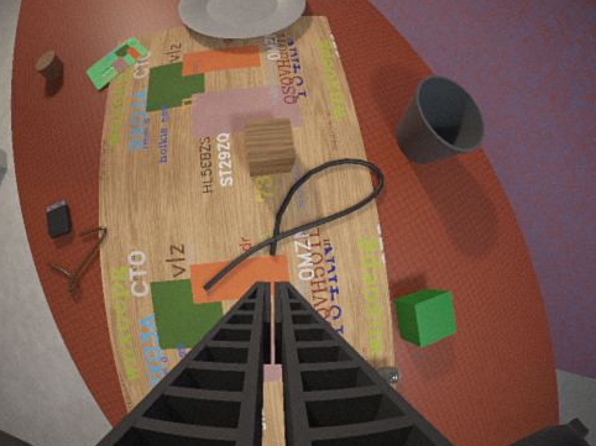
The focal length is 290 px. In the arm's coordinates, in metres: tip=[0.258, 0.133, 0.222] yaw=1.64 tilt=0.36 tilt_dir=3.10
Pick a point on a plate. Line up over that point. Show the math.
Plate: at (240, 10)
Going straight down, the gripper lands at: (265, 279)
Offset right in the picture ≈ -0.040 m
Offset up in the picture ≈ 0.368 m
Picture right, in the arm's axes = (cos(yaw), sin(yaw)) = (cos(1.64), sin(1.64)) = (-0.069, 0.998)
Picture up, in the arm's axes = (-sin(yaw), cos(yaw)) = (-0.998, -0.069)
Move = offset right · picture right + offset up · picture up = -0.040 · (-0.069, 0.998) + 0.368 · (-0.998, -0.069) = (-0.365, -0.065) m
New position = tip + move = (0.258, 0.133) + (-0.365, -0.065) = (-0.107, 0.068) m
Length of the move = √((-0.365)² + (-0.065)²) = 0.371 m
Lined up to begin with (within 0.02 m)? 0.371 ≥ 0.02, so no
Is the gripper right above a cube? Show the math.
Cube: at (425, 316)
Going straight down, the gripper lands at: (265, 279)
Offset right in the picture ≈ 0.155 m
Offset up in the picture ≈ -0.041 m
Picture right, in the arm's axes = (cos(yaw), sin(yaw)) = (cos(1.64), sin(1.64)) = (-0.069, 0.998)
Picture up, in the arm's axes = (-sin(yaw), cos(yaw)) = (-0.998, -0.069)
Move = offset right · picture right + offset up · picture up = 0.155 · (-0.069, 0.998) + (-0.041) · (-0.998, -0.069) = (0.030, 0.158) m
New position = tip + move = (0.258, 0.133) + (0.030, 0.158) = (0.288, 0.291) m
Length of the move = √(0.030² + 0.158²) = 0.161 m
Lined up (within 0.02 m)? 0.161 ≥ 0.02, so no
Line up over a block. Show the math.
Block: at (270, 146)
Going straight down, the gripper lands at: (265, 279)
Offset right in the picture ≈ 0.004 m
Offset up in the picture ≈ 0.123 m
Picture right, in the arm's axes = (cos(yaw), sin(yaw)) = (cos(1.64), sin(1.64)) = (-0.069, 0.998)
Picture up, in the arm's axes = (-sin(yaw), cos(yaw)) = (-0.998, -0.069)
Move = offset right · picture right + offset up · picture up = 0.004 · (-0.069, 0.998) + 0.123 · (-0.998, -0.069) = (-0.123, -0.004) m
New position = tip + move = (0.258, 0.133) + (-0.123, -0.004) = (0.135, 0.129) m
Length of the move = √((-0.123)² + (-0.004)²) = 0.123 m
Lined up to begin with (within 0.02 m)? 0.123 ≥ 0.02, so no
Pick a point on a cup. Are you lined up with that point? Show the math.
Cup: at (444, 117)
Going straight down, the gripper lands at: (265, 279)
Offset right in the picture ≈ 0.217 m
Offset up in the picture ≈ 0.185 m
Picture right, in the arm's axes = (cos(yaw), sin(yaw)) = (cos(1.64), sin(1.64)) = (-0.069, 0.998)
Picture up, in the arm's axes = (-sin(yaw), cos(yaw)) = (-0.998, -0.069)
Move = offset right · picture right + offset up · picture up = 0.217 · (-0.069, 0.998) + 0.185 · (-0.998, -0.069) = (-0.200, 0.204) m
New position = tip + move = (0.258, 0.133) + (-0.200, 0.204) = (0.058, 0.337) m
Length of the move = √((-0.200)² + 0.204²) = 0.286 m
Lined up (within 0.02 m)? 0.286 ≥ 0.02, so no
